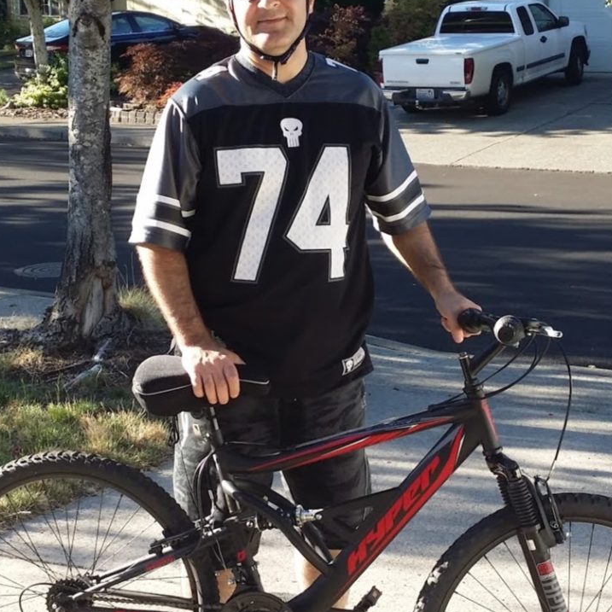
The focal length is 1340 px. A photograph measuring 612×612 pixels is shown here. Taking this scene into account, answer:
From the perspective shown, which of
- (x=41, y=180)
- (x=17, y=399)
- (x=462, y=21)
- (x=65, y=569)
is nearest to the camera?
(x=65, y=569)

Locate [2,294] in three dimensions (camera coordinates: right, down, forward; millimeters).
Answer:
(-2001, -73, 8895)

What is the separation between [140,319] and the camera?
7280mm

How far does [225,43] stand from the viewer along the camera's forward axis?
22949 millimetres

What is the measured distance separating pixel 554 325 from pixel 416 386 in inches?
69.3

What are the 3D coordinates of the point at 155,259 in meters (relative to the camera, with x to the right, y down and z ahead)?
(-0.36, -0.11, 3.23)

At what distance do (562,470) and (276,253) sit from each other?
2612mm

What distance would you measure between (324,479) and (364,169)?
78cm

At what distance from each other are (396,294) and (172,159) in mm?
6159

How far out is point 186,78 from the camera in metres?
21.5

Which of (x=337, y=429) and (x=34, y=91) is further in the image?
(x=34, y=91)

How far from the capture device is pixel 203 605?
10.9 ft

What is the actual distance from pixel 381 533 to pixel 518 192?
11.3 meters

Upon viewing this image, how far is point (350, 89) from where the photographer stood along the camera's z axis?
3.30m

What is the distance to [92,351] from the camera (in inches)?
271

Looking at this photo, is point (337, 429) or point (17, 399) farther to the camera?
point (17, 399)

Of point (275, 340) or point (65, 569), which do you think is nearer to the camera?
point (275, 340)

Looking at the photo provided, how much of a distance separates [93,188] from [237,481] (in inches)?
154

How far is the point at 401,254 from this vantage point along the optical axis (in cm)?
358

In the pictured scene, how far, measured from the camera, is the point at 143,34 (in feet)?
84.5

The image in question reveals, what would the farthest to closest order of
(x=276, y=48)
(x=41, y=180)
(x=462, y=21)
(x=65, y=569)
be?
(x=462, y=21), (x=41, y=180), (x=65, y=569), (x=276, y=48)

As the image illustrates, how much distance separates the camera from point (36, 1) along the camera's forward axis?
23.2 metres

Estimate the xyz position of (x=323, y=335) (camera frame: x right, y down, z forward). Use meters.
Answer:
(0.04, 0.07, 3.34)
